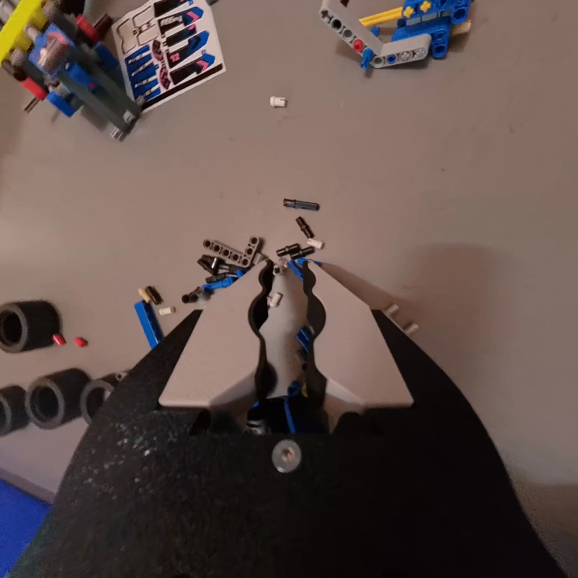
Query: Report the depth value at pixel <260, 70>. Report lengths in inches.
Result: 6.8 in
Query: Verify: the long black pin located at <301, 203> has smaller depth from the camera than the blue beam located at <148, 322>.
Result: Yes
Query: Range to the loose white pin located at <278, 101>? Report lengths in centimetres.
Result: 16.5 cm
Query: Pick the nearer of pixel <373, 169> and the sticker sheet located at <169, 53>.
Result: Pixel <373, 169>
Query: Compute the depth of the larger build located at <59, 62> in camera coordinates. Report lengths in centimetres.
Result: 14.5 cm
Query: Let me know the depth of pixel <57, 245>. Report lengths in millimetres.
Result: 216 mm
